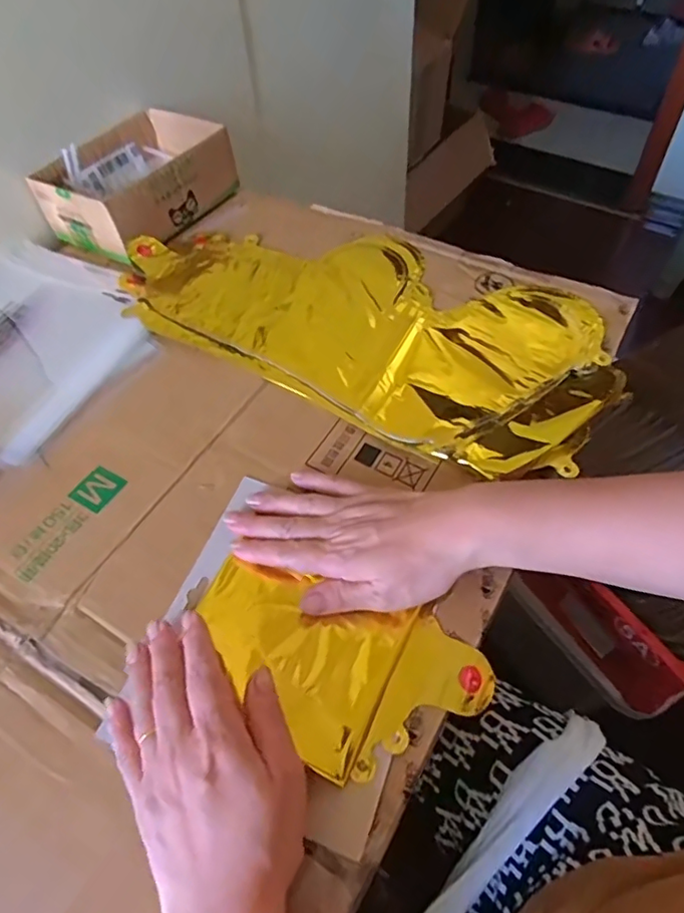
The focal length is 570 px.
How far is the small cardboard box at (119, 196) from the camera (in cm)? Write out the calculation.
Edges: (54, 234), (227, 133)
Actual span ≈ 22.7 cm
Apparent span = √((227 - 54)² + (234 - 133)²) = 200 px
Distance = focal length × actual span / apparent span = 570 × 22.7 / 200 = 64.7 cm
